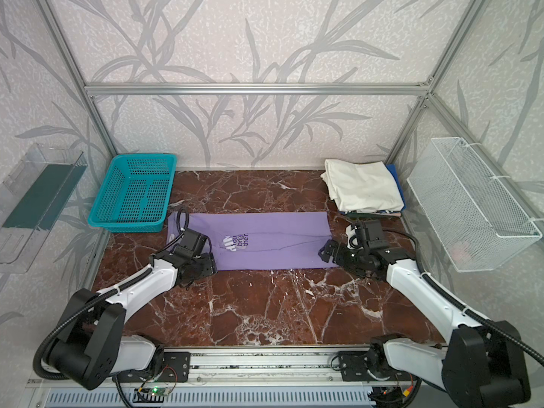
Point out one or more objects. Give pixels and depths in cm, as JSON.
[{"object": "teal plastic basket", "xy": [135, 196], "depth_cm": 114.3}, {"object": "folded blue t-shirt", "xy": [392, 168], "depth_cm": 120.3}, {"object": "folded cream t-shirt", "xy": [369, 187], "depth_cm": 106.1}]
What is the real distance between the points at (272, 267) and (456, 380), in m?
0.564
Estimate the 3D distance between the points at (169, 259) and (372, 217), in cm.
79.1
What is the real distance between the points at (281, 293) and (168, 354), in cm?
37.3
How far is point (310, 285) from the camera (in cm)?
90.6
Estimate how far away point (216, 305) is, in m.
0.864
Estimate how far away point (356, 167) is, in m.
1.148
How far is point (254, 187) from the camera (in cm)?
118.3
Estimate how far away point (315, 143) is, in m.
1.188
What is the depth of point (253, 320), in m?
0.833
